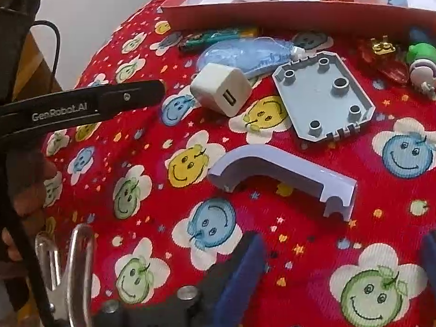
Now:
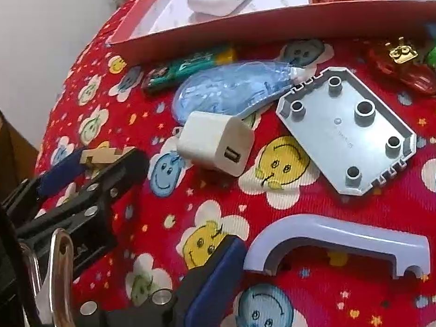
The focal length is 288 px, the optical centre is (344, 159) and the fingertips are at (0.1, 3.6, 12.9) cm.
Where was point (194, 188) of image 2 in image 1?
[195, 122]
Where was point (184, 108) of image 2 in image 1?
[205, 63]
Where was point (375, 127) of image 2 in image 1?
[345, 99]
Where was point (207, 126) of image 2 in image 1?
[216, 71]
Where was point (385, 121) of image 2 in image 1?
[354, 95]
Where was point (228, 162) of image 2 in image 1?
[225, 103]
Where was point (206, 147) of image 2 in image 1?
[210, 86]
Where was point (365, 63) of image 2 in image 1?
[354, 54]
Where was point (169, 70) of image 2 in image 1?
[203, 36]
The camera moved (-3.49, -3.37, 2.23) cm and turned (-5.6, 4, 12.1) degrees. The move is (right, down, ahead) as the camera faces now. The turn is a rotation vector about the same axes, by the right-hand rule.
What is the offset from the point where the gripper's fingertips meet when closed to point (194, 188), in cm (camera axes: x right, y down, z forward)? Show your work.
Same point in image 1: (195, 122)
Lens distortion: large, but it mostly cancels out here
Corrected for the turn = (195, 122) rotated by (5.6, -4, -12.1) degrees = (159, 127)
Parallax in y = 127 − 188 = -61 px
Pixels from centre = 127 − 159 = -32 px
Depth = (focal length × move down − pixels from centre × move ahead) ÷ parallax = (288 × (-3.37) − (-32) × 2.23) ÷ (-61) = (-970.56 − (-71.36)) ÷ (-61) = -899.2 ÷ (-61) = 14.7 cm
Right of the camera ≈ -8.5 cm
Down from the camera ≈ 1.7 cm
Offset = (right, down, depth) − fingertips = (-8.5, 1.7, 14.7) − (0.1, 3.6, 12.9) = (-8.6, -1.9, 1.8) cm
Between the fingers? no
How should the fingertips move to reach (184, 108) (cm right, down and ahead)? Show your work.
Same point in image 1: (205, 63)
Lens distortion: too large to triangulate
Depth by eye ≈ 15.0 cm
Right of the camera ≈ -9.5 cm
Down from the camera ≈ -3.1 cm
Offset = (right, down, depth) − fingertips = (-9.5, -3.1, 15.0) − (0.1, 3.6, 12.9) = (-9.6, -6.7, 2.1) cm
Between the fingers? no
